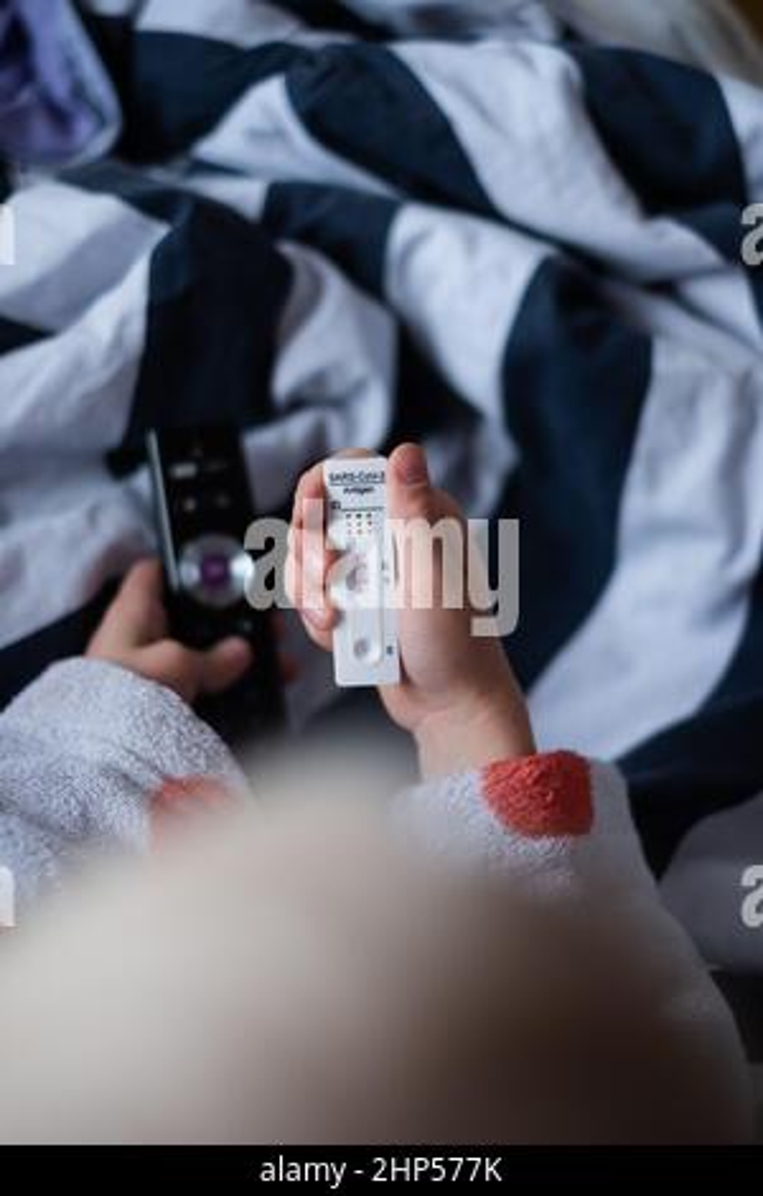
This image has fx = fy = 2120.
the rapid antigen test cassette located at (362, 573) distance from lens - 63 centimetres
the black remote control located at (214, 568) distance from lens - 78 centimetres
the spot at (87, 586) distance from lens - 80 centimetres
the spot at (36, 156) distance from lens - 87 centimetres
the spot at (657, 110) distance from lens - 85 centimetres
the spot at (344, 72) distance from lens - 85 centimetres
